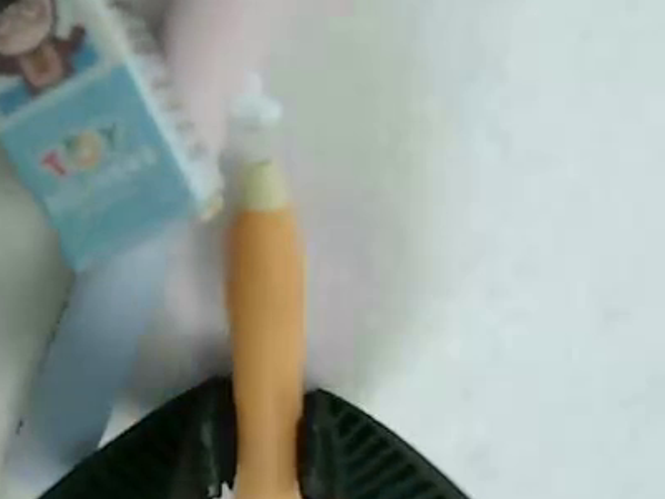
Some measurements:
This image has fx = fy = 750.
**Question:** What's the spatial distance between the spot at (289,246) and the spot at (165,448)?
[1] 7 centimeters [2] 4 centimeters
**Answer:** 2

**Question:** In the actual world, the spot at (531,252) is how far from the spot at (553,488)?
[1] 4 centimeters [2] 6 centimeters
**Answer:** 2

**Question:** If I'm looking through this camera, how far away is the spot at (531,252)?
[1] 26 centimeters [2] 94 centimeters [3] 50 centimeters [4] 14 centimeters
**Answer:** 4

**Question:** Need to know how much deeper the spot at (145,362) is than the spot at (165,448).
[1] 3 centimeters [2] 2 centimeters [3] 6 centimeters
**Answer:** 1

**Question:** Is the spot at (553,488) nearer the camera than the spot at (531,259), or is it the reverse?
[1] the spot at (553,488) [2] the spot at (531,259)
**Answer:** 2

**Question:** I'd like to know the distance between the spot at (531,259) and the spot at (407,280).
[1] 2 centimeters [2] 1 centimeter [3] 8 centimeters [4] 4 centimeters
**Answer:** 1

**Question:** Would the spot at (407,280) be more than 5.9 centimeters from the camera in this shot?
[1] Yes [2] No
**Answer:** 1

